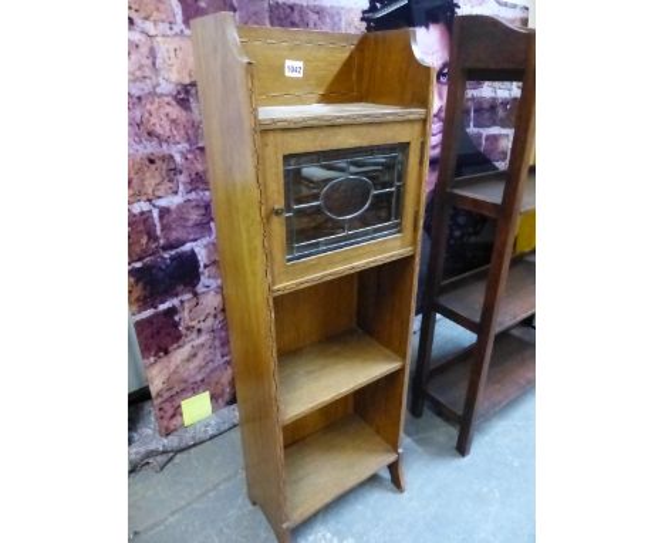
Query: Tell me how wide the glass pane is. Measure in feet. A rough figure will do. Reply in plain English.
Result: Somewhere near 1 ft.
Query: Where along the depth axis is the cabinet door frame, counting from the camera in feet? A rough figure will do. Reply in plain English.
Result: Looks like 4 ft.
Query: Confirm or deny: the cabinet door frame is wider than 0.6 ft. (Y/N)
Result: Y.
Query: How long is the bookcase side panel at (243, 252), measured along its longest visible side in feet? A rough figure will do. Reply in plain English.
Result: I'd guess 4 ft.
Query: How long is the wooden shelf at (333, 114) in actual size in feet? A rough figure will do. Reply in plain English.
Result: 1 ft end to end.
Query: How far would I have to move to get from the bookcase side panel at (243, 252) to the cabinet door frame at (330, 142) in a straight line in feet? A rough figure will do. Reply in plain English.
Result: I get 1 ft.
